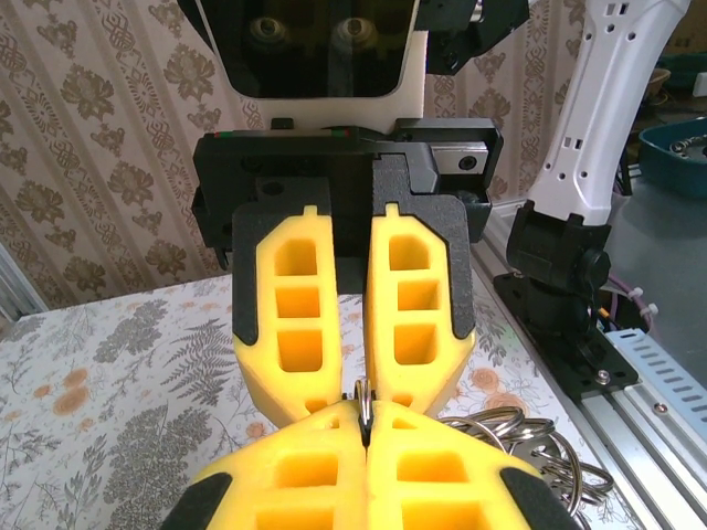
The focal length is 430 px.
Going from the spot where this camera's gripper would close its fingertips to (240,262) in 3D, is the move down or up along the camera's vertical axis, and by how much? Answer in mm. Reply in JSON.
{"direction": "up", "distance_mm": 35}

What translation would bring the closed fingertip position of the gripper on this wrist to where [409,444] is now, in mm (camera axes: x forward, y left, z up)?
(-22, -7, 5)

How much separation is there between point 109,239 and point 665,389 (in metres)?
0.774

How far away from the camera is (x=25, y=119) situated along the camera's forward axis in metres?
0.585

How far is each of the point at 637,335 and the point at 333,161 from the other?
18.65 inches

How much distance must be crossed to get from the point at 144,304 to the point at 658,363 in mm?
673

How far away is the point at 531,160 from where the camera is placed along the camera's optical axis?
0.720 m

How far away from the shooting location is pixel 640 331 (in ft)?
1.539

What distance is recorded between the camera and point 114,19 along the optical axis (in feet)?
1.760

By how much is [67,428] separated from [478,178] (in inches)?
21.08

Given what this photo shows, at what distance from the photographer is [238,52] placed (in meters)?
0.104

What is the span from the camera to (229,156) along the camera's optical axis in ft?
0.401

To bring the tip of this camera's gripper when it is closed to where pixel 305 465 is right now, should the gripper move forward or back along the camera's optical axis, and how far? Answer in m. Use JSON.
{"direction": "back", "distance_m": 0.021}

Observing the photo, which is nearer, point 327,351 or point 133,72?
point 327,351

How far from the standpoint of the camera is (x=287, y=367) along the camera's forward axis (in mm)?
112

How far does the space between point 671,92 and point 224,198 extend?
4.640 feet

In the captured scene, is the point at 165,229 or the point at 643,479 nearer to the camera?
the point at 643,479

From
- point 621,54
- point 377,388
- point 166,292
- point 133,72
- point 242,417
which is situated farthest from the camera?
point 166,292

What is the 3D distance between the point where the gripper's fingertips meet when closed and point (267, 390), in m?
0.023

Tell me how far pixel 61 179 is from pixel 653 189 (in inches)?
36.62

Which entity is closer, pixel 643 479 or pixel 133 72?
pixel 643 479

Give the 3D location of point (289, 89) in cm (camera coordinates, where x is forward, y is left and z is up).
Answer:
(11.8, 1.8, 4.8)

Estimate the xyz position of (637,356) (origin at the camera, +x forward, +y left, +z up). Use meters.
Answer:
(0.440, -0.290, -0.094)

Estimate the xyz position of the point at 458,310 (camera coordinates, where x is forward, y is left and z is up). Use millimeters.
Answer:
(107, -25, -11)

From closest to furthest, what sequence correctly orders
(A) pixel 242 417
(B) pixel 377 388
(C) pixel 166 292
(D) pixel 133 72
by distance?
(B) pixel 377 388, (A) pixel 242 417, (D) pixel 133 72, (C) pixel 166 292

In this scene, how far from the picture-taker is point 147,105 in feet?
1.953

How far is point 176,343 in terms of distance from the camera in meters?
0.569
